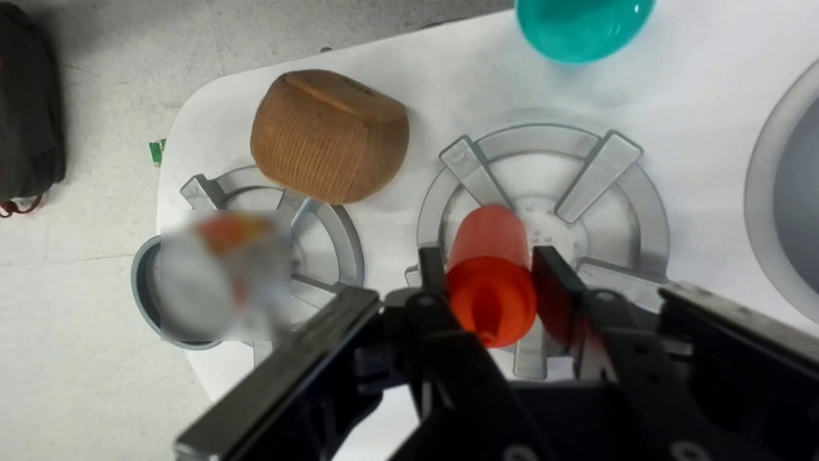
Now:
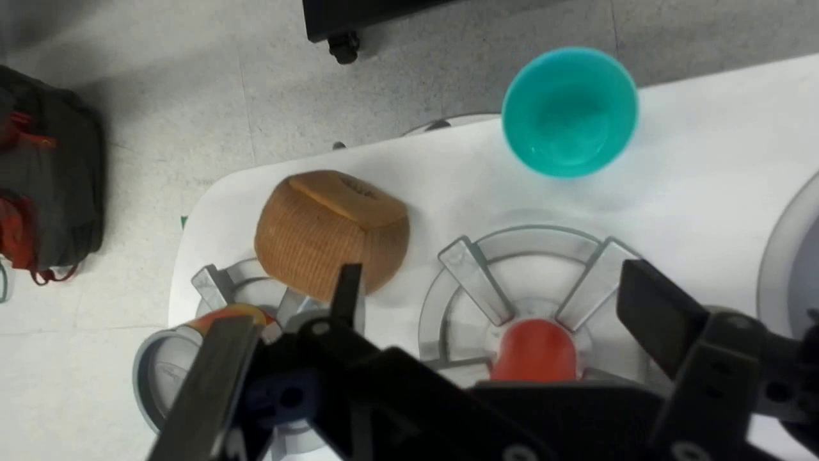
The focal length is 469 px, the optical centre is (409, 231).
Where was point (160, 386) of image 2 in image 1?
[162, 291]
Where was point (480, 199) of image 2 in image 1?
[480, 98]
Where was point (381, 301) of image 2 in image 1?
[378, 205]
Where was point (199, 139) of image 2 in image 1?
[163, 58]
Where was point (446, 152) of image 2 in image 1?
[445, 49]
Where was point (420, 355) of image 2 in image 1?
[419, 256]
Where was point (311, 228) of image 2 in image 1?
[312, 124]
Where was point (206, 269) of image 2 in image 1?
[195, 178]
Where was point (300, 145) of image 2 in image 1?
[273, 63]
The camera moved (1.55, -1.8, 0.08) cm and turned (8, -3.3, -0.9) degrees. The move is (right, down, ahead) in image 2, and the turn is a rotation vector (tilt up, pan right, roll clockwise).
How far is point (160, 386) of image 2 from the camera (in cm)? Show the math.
In image 1: (162, 291)
Lens distortion: small
Corrected for the turn = (162, 291) rotated by (-8, 3.3, 0.9) degrees = (188, 353)
Shift in y = 353 − 386 = -33 px
Pixels from centre = 353 − 231 = 122 px
Depth = (focal length × move down − pixels from centre × move ahead) / shift = (469 × (-1.8) − 122 × 0.08) / (-33) = (-844.2 − 9.76) / (-33) = -853.96 / (-33) = 25.9 cm
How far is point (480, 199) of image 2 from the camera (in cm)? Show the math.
In image 1: (480, 98)
Lens distortion: small
Corrected for the turn = (480, 98) rotated by (-8, 3.3, 0.9) degrees = (507, 167)
Shift in y = 167 − 199 = -32 px
Pixels from centre = 167 − 231 = -64 px
Depth = (focal length × move down − pixels from centre × move ahead) / shift = (469 × (-1.8) − (-64) × 0.08) / (-32) = (-844.2 − (-5.12)) / (-32) = -839.08 / (-32) = 26.2 cm
